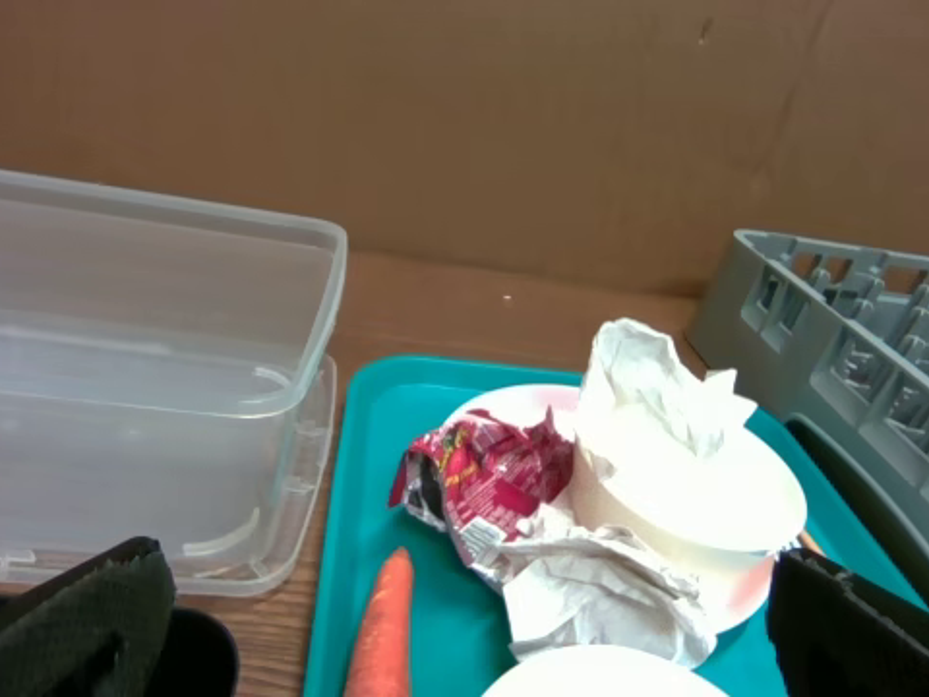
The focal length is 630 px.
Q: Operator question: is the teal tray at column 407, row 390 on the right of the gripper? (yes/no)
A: no
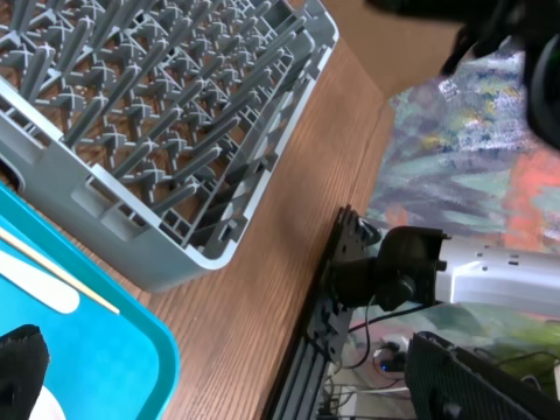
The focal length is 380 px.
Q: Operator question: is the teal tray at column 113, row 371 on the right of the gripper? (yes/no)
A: no
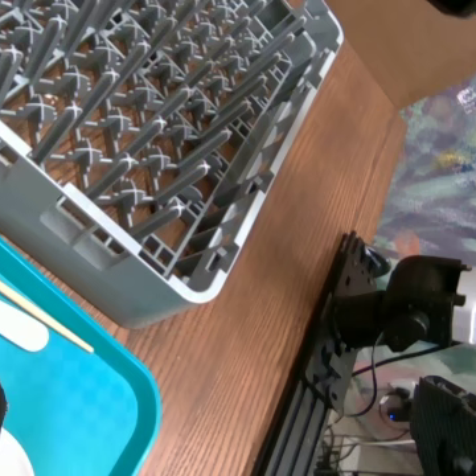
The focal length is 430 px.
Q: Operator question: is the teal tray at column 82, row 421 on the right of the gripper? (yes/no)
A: no
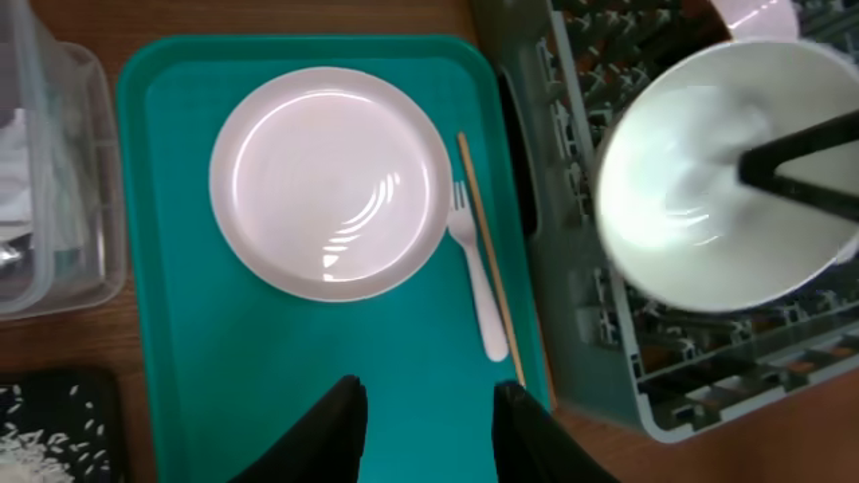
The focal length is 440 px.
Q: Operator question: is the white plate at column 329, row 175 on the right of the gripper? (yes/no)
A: no
